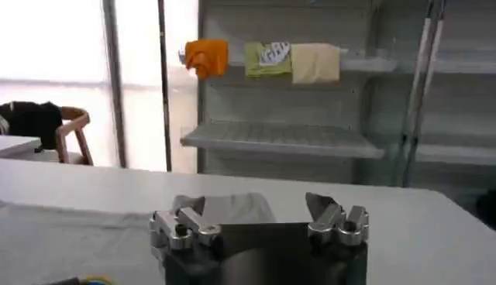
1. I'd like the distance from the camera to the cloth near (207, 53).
about 41.3 in
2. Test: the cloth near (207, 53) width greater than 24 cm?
no
